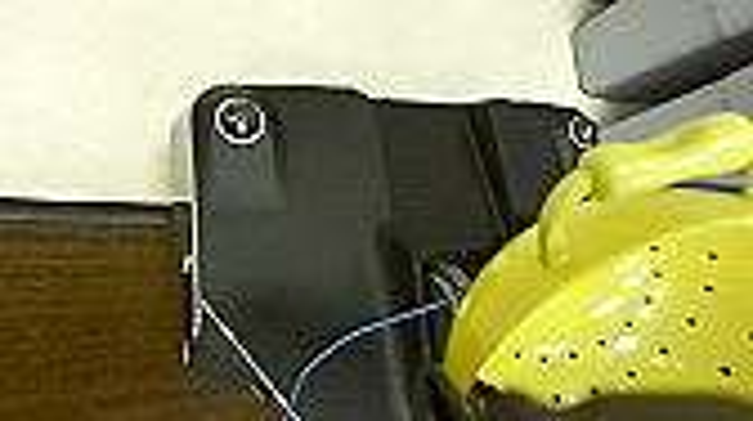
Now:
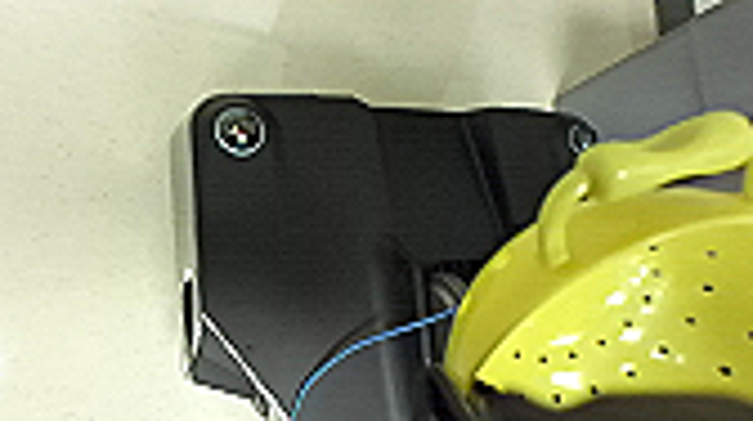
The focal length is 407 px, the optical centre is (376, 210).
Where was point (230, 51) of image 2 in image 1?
[231, 40]
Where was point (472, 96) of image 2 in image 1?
[473, 87]
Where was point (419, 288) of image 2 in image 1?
[418, 278]
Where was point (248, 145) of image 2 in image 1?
[248, 135]
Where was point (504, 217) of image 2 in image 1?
[504, 209]
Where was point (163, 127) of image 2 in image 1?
[163, 115]
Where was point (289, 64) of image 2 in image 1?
[289, 54]
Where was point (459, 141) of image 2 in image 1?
[459, 132]
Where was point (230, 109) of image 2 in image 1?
[230, 100]
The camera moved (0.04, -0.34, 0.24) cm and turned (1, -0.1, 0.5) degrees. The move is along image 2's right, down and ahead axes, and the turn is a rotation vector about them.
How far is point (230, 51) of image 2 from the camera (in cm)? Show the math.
Match in image 1: (231, 40)
Lens distortion: small
Without the rotation = (231, 40) rotated by (-1, 0.1, -0.5) degrees = (231, 50)
Parallax in x = 231 − 230 = 1 px, too small to triangulate
Estimated depth ≈ 77.3 cm
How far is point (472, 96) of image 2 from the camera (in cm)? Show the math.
Match in image 1: (473, 87)
Lens distortion: small
Without the rotation = (473, 87) rotated by (-1, 0.1, -0.5) degrees = (472, 94)
Parallax in y = 94 − 96 = -2 px, too small to triangulate
Estimated depth ≈ 82.4 cm
